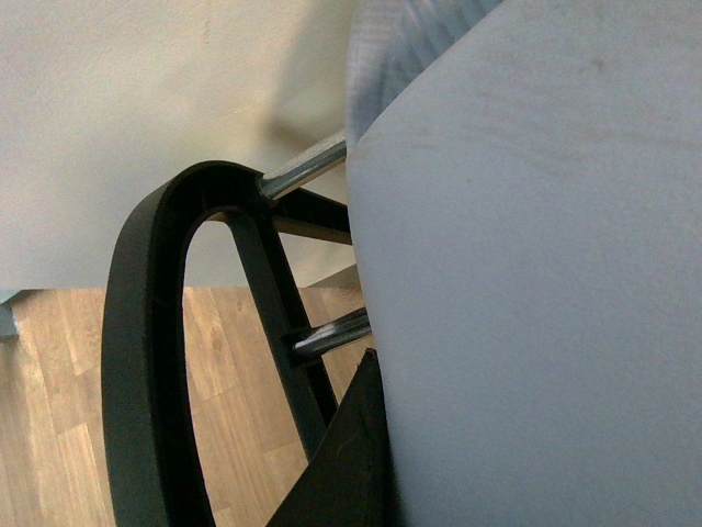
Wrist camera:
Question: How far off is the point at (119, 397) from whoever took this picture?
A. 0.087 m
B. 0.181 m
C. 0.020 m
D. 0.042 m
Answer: A

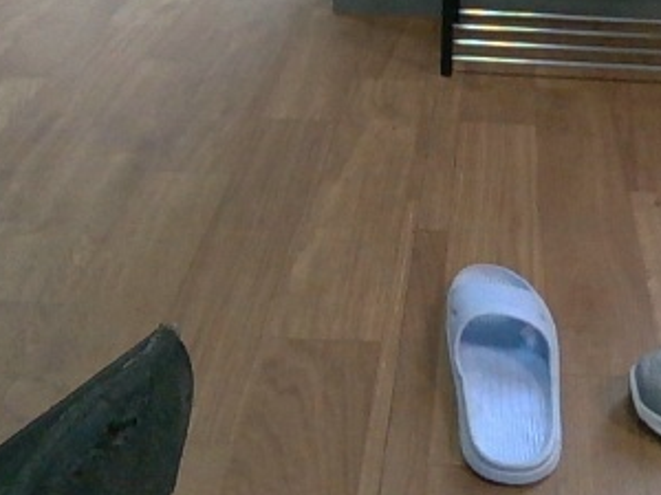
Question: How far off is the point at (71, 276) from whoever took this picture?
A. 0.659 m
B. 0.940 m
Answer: B

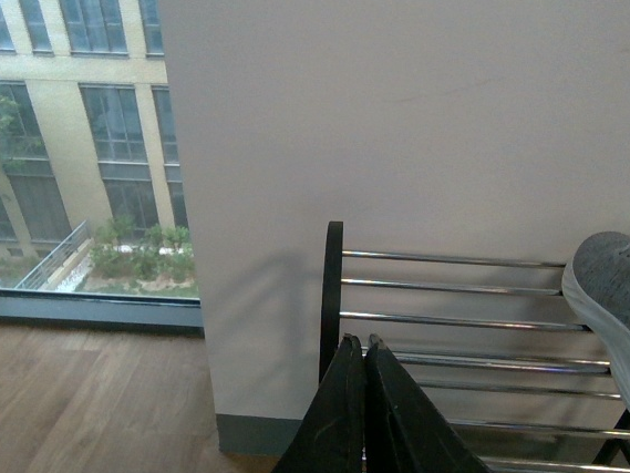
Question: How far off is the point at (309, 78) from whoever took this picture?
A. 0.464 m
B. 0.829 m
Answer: A

